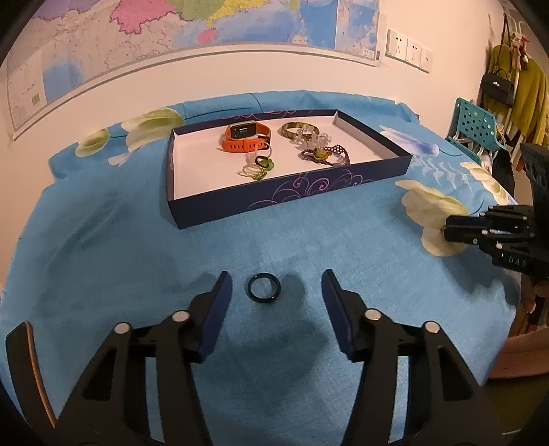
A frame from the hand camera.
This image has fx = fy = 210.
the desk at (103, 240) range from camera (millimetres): 152
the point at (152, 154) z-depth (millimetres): 260
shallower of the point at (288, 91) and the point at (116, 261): point at (116, 261)
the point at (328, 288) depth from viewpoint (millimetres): 104
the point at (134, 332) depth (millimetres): 62
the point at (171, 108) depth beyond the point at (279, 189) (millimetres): 128
